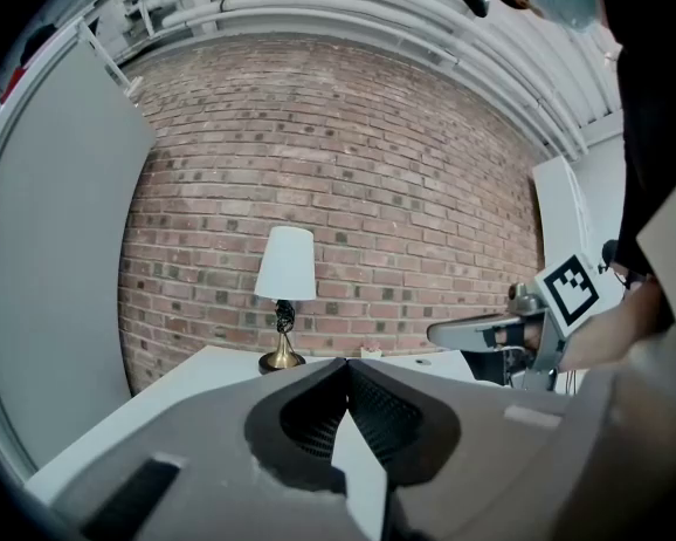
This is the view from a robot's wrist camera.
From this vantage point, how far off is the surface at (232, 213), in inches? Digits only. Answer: 20.8
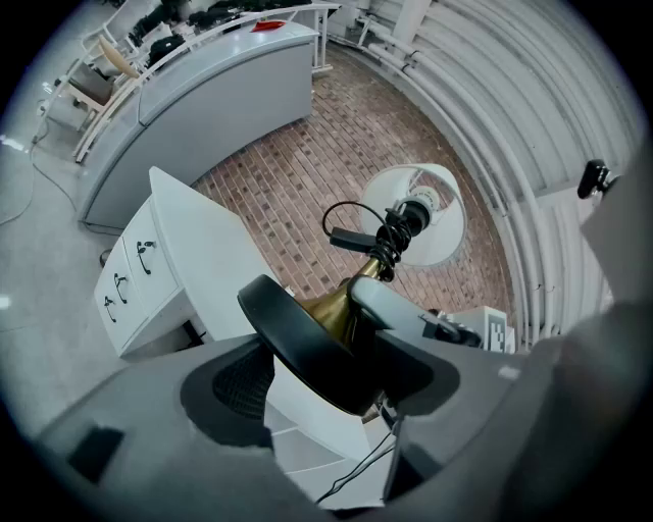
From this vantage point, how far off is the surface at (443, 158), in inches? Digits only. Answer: 38.1
